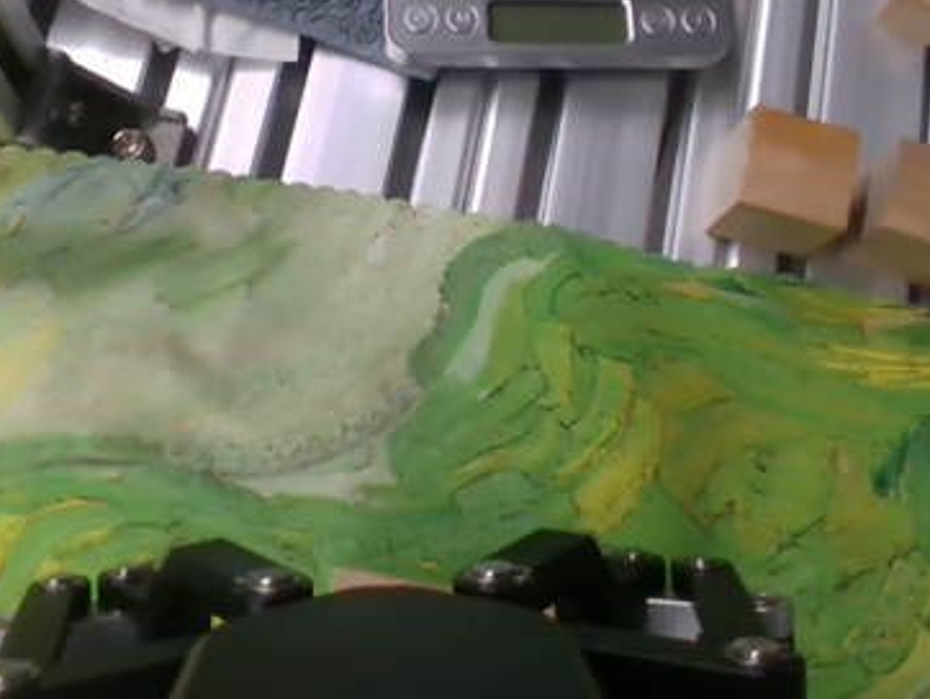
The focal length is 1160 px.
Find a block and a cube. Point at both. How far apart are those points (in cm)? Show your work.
Block: at (787, 158), depth: about 33.0 cm
Cube: at (928, 186), depth: about 33.2 cm
Offset in the image plane: about 4.1 cm
Depth offset = 33.2 - 33.0 = 0.2 cm
Straight-line distance = sqrt(offset in the image plane^2 + depth offset^2) = sqrt(4.1^2 + 0.2^2) = 4.1 cm
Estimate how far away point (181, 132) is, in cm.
34.5
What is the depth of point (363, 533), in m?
0.317
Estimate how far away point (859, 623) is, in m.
0.320
